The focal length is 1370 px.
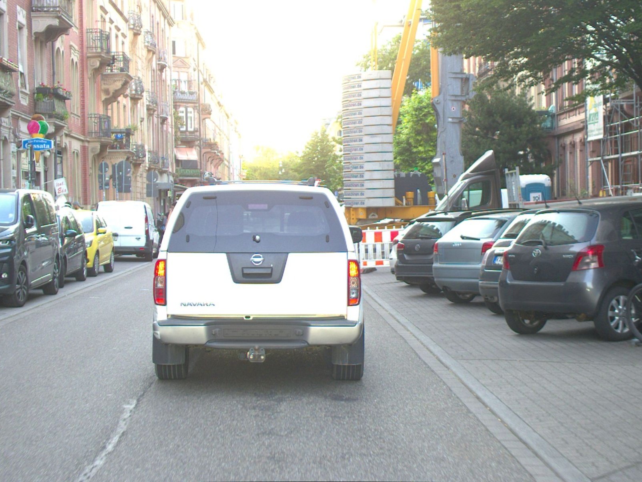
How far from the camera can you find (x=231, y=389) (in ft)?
38.3

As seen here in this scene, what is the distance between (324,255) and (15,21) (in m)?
32.0

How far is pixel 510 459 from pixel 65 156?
41782 mm

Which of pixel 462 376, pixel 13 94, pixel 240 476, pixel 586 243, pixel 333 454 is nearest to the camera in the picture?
pixel 240 476

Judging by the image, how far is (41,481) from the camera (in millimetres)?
7776

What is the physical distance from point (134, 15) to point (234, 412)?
62888 millimetres

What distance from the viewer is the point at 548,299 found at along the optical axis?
50.4ft

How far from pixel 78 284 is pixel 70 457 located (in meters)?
18.0

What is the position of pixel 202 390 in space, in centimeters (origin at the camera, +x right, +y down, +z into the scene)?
(-100, 125, 1158)

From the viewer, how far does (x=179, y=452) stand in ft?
28.5

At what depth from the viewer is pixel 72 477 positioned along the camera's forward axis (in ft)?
26.0

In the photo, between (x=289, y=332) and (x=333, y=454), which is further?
(x=289, y=332)

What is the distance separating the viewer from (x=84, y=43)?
53645 mm

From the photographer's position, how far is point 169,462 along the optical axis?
840 cm

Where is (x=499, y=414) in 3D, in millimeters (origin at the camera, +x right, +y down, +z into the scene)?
(1361, 1310, 10486)

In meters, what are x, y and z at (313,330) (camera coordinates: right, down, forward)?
(-0.06, 0.71, 11.06)

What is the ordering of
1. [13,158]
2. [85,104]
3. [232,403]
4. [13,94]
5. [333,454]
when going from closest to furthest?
1. [333,454]
2. [232,403]
3. [13,94]
4. [13,158]
5. [85,104]

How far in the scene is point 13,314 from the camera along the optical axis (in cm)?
1937

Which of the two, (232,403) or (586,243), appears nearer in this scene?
(232,403)

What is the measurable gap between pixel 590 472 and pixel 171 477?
2.45 metres

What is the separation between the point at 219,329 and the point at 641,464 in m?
4.01

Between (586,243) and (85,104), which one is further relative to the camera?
(85,104)

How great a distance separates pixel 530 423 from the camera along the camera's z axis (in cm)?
1002
